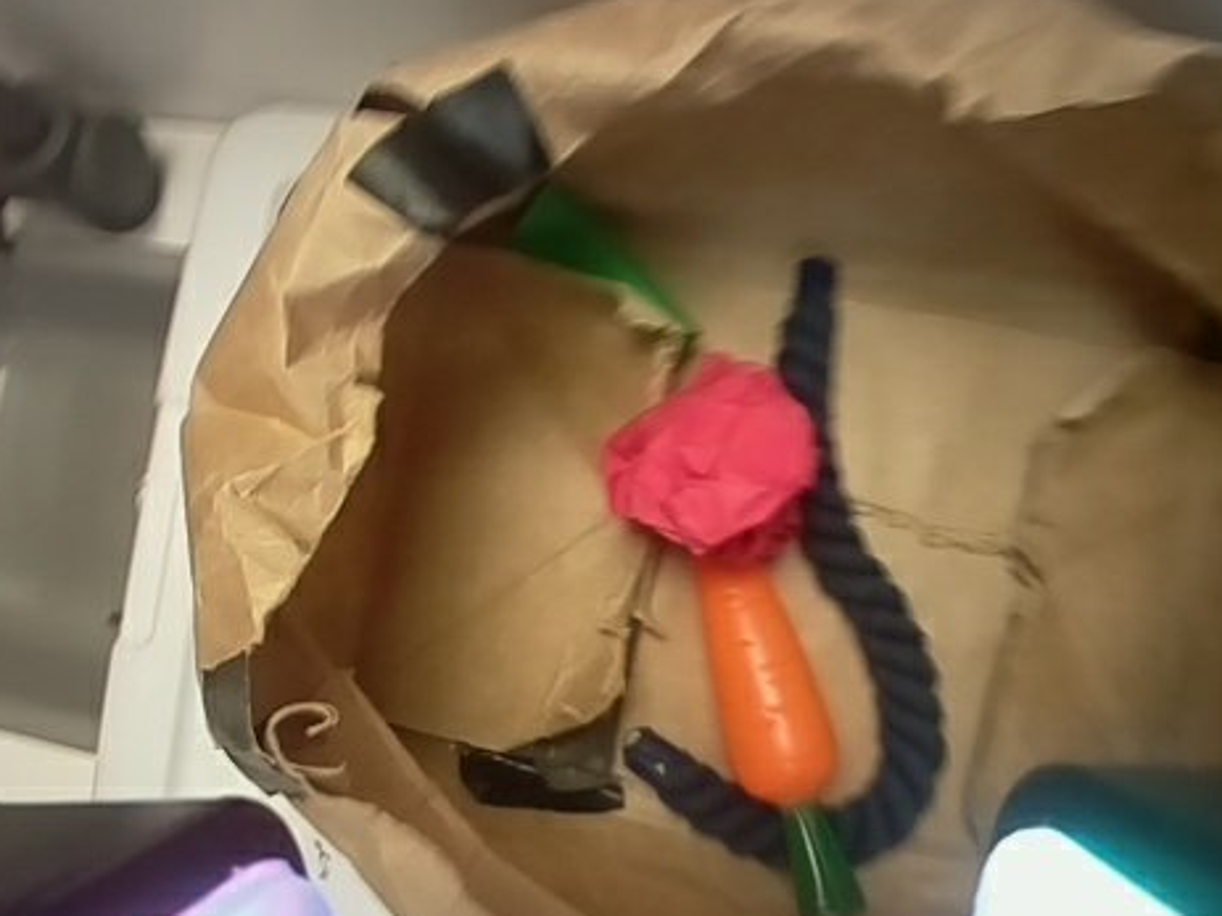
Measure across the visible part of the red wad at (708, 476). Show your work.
Actual size ≈ 4.8 cm
Opposite edges: (673, 542), (766, 367)
Size in pixels = sqrt((766 - 673)^2 + (542 - 367)^2) = 198 px
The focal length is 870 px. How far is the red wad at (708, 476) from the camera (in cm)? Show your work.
Distance = focal length * actual size / size in pixels = 870 * 4.8 / 198 = 21.1 cm
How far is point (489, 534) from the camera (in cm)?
26.0
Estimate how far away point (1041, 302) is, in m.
0.25
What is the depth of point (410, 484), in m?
0.27
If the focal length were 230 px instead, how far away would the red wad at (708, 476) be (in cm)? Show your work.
Distance = focal length * actual size / size in pixels = 230 * 4.8 / 198 = 5.6 cm
